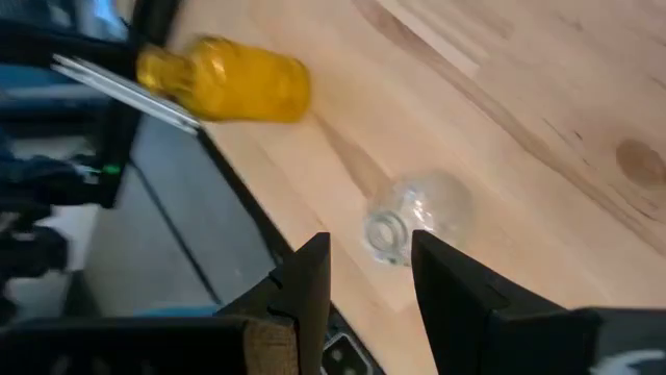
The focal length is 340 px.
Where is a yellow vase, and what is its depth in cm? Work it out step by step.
Location: (232, 81)
Opposite edges: (137, 77), (308, 80)
Apparent size = √((308 - 137)² + (80 - 77)²) = 171 px
True size ≈ 13.4 cm
Depth = focal length · true size / apparent size = 340 · 13.4 / 171 = 26.6 cm
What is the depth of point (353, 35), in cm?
27.8
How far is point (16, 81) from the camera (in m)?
1.26
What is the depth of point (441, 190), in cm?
24.7
